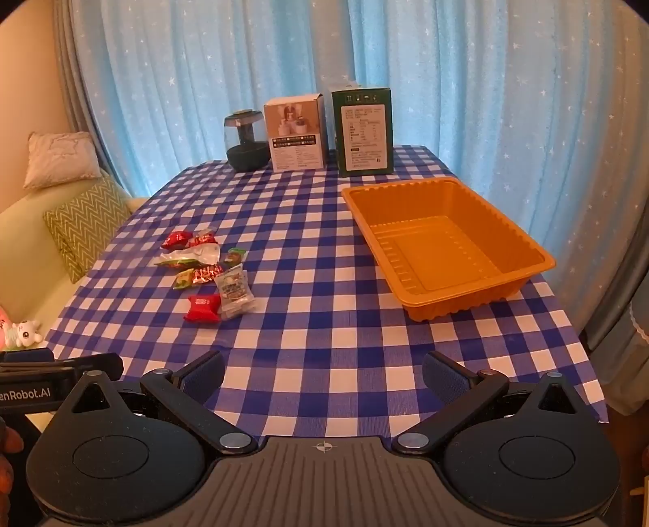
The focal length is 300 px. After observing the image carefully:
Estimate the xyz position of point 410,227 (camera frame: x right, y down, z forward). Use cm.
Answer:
(14.5, -8.9, 48.6)

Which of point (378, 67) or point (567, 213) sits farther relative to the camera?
point (567, 213)

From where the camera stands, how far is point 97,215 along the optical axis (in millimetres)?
1088

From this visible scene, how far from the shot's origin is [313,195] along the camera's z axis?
1.997 ft

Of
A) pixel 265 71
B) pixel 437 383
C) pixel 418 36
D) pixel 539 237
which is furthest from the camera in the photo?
pixel 539 237

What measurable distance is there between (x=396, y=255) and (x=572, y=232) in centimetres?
100.7

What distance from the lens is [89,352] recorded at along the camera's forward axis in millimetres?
336

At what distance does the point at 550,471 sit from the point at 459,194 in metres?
0.498

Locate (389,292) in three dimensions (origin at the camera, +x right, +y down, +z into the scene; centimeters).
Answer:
(8.3, 1.5, 37.7)

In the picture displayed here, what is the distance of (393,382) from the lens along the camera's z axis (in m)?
0.280

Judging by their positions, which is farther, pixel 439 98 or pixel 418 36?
pixel 439 98

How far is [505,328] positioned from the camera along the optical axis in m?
0.307

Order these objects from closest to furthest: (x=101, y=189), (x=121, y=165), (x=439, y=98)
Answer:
(x=439, y=98) → (x=101, y=189) → (x=121, y=165)

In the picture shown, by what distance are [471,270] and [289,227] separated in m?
0.307

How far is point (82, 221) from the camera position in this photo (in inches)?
40.48

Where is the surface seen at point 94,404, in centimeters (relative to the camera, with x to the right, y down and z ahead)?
(-6.7, 3.7, 6.5)

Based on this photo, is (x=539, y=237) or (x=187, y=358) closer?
(x=187, y=358)

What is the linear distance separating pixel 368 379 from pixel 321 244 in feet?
0.815

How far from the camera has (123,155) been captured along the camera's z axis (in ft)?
4.102

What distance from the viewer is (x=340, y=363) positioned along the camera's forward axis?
306 millimetres

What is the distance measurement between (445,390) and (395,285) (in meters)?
0.197

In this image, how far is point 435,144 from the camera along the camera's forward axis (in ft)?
2.819

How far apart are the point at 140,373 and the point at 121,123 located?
4.789 ft
